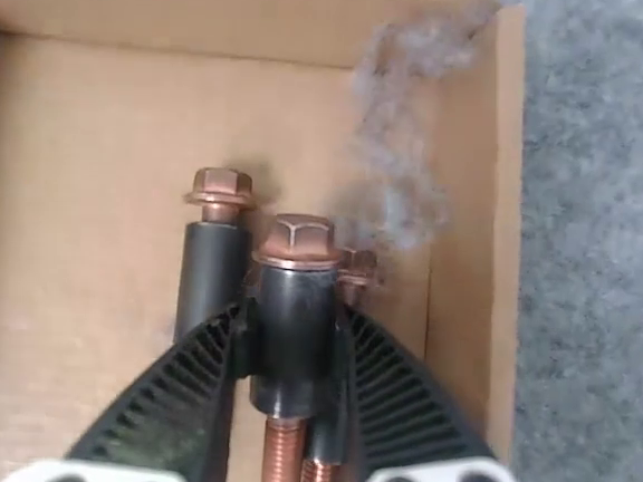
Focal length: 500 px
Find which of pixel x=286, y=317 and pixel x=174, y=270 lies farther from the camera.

pixel x=174, y=270

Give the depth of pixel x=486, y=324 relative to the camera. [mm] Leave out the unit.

117

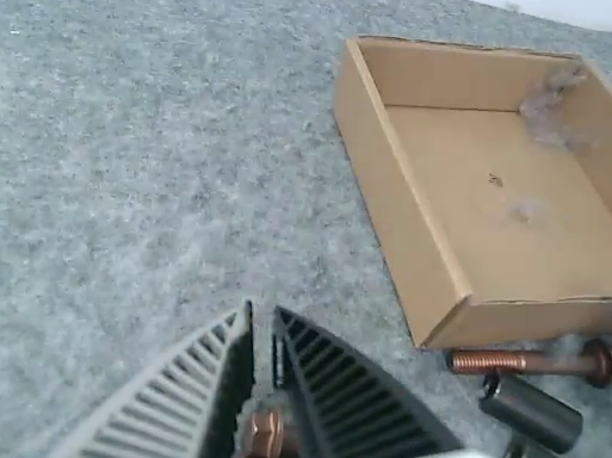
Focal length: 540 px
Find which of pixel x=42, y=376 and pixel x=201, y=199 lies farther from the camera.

pixel x=201, y=199

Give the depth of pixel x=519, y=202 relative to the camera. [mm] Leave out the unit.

273

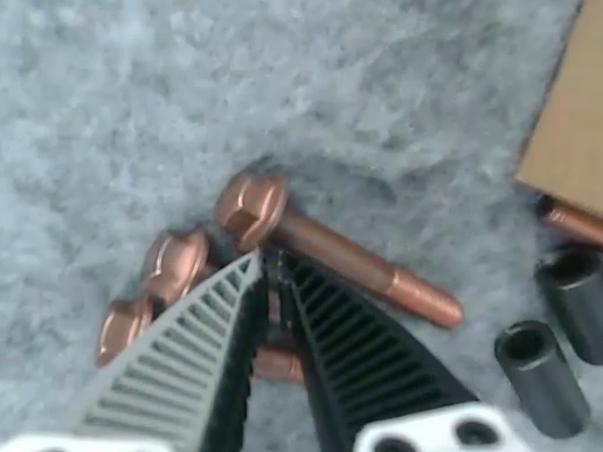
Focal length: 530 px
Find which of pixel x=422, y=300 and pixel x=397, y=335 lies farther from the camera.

pixel x=422, y=300

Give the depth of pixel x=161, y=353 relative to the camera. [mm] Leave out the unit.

95

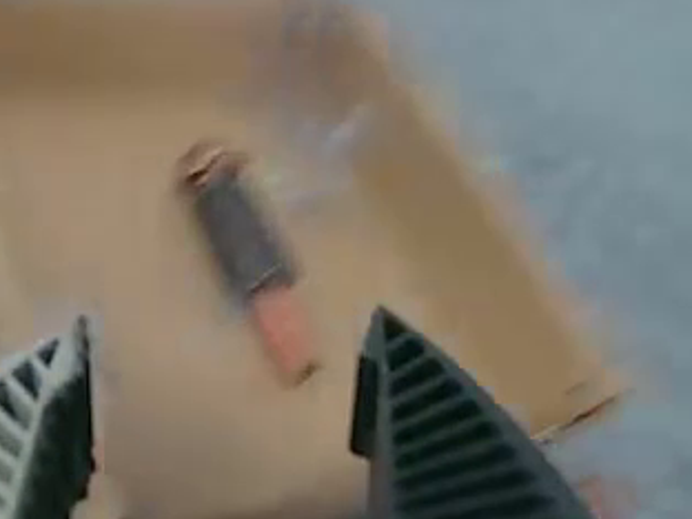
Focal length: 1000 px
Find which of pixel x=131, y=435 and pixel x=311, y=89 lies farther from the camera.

pixel x=311, y=89

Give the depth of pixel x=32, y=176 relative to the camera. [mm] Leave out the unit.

274

